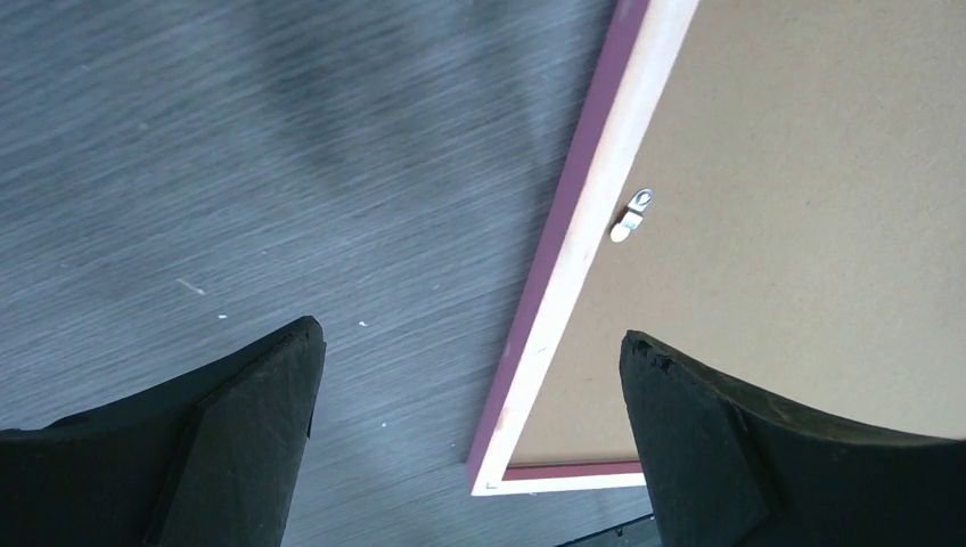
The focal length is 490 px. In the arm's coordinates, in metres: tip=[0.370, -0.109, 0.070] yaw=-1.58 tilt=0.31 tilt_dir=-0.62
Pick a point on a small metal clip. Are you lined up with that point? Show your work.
Small metal clip: pixel (625, 227)
Where the gripper would land: (447, 236)
Gap right in the image ≈ 0.070 m
Gap up in the image ≈ 0.003 m
Image right, in the arm's axes = (cos(yaw), sin(yaw)) = (cos(-1.58), sin(-1.58)) = (-0.009, -1.000)
Image up, in the arm's axes = (-sin(yaw), cos(yaw)) = (1.000, -0.009)
Move = gap right × image right + gap up × image up = 0.070 × (-0.009, -1.000) + 0.003 × (1.000, -0.009) = (0.002, -0.070) m
Goal = tip + move = (0.370, -0.109) + (0.002, -0.070) = (0.372, -0.179) m
Length of the move = √(0.002² + (-0.070)²) = 0.070 m
Lined up (within 0.02 m)? 0.070 ≥ 0.02, so no
